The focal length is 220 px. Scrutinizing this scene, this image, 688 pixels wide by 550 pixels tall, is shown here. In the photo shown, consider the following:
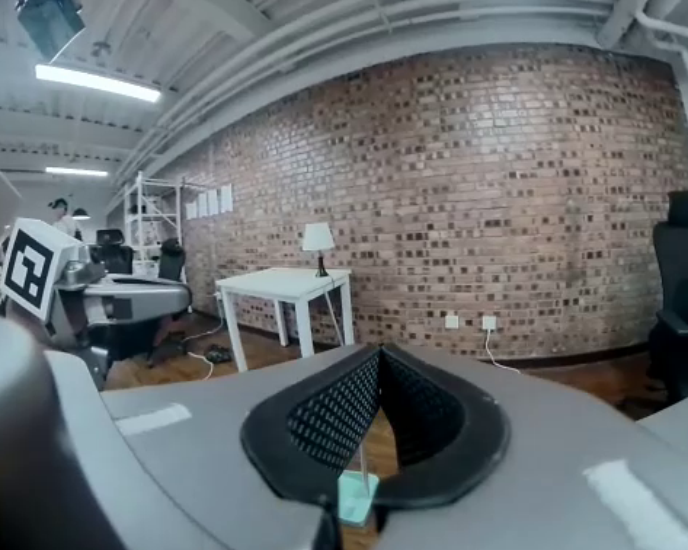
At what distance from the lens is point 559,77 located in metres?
0.65

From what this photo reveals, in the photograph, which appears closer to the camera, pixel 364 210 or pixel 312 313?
pixel 364 210

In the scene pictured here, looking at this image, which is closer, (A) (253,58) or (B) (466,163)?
(B) (466,163)

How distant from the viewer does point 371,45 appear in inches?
46.06

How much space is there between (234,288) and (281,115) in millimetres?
1575

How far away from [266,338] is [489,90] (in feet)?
9.52

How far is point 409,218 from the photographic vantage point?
140.0cm

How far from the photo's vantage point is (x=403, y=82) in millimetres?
1168

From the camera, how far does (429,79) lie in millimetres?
1080

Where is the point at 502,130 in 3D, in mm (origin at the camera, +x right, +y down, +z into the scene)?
(990, -898, 964)

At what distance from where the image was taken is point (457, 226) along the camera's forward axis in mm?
1261

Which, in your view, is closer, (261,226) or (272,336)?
(261,226)

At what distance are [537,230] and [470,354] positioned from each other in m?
0.97

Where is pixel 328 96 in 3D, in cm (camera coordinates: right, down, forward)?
(-18.6, -145.6, 146.3)

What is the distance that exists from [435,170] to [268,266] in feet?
5.58

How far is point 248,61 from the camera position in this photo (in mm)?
1386

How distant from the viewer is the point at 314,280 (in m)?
1.44
